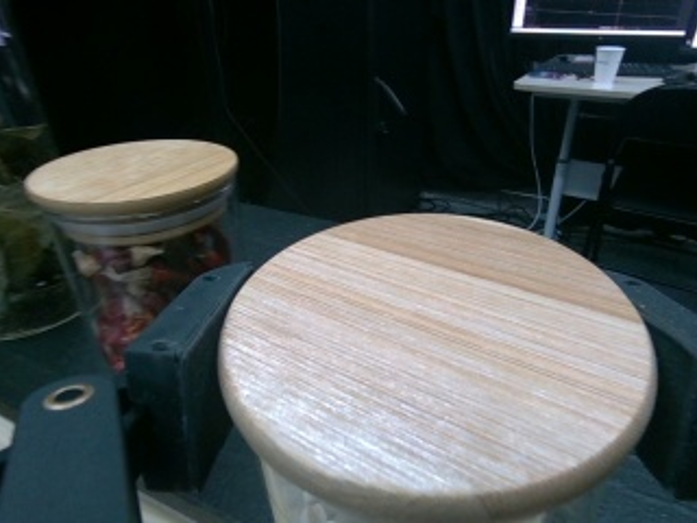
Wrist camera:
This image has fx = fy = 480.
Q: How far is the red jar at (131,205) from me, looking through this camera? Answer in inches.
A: 5.6 inches
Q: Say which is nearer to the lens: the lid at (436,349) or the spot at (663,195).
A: The lid at (436,349)
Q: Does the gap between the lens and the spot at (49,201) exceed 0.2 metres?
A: No
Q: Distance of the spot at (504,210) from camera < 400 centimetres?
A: Yes
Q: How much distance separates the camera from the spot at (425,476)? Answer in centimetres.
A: 4.7 centimetres
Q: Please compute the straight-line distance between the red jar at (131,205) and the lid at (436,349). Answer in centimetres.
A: 11.5 centimetres
